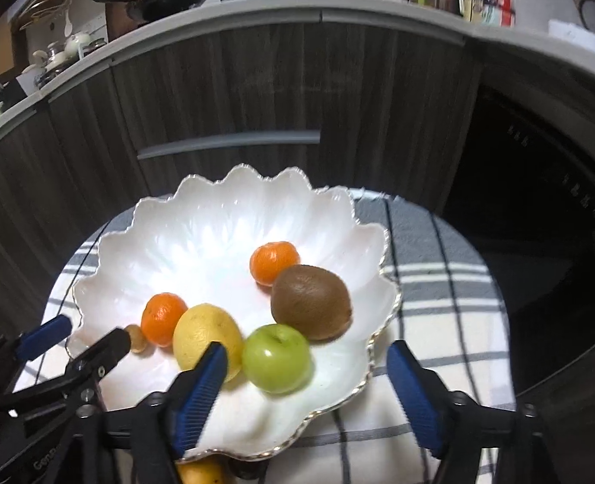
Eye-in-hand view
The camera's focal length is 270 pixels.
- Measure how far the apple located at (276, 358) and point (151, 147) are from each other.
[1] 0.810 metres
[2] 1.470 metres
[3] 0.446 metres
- [1]
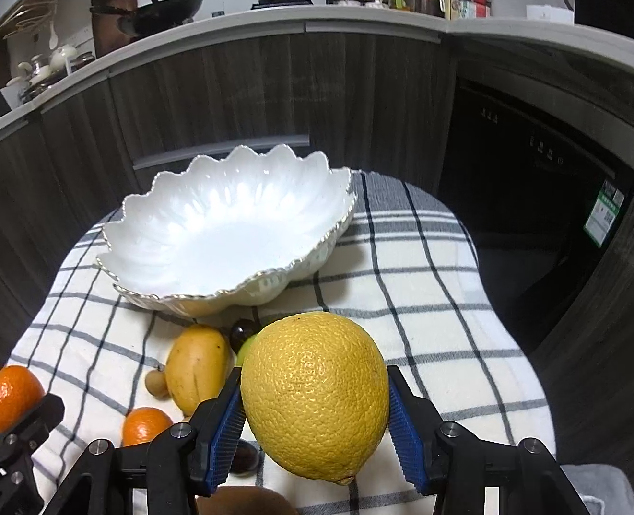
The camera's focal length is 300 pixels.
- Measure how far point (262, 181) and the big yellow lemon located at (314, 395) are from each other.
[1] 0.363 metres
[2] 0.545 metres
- [1]
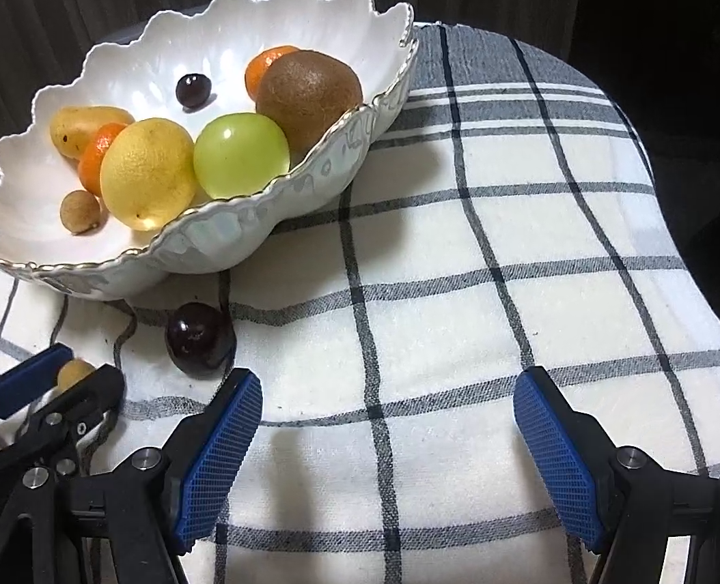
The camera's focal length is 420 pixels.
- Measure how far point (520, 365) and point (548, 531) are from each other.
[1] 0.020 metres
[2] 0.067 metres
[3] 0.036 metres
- [2]
